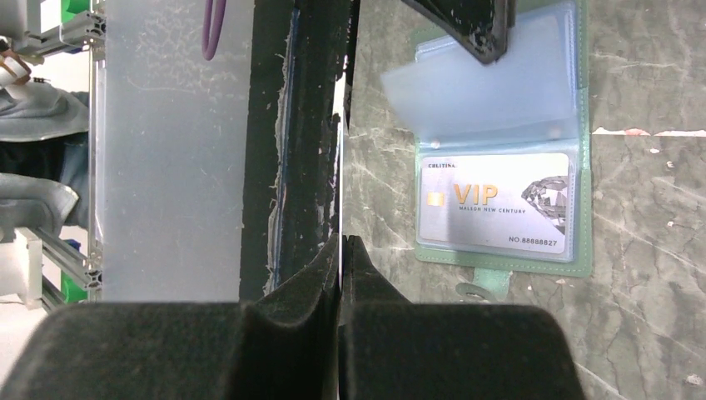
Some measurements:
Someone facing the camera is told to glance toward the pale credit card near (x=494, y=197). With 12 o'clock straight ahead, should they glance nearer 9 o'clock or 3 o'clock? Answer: 9 o'clock.
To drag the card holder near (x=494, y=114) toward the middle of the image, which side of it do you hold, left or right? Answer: Left.
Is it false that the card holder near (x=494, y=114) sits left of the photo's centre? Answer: Yes.
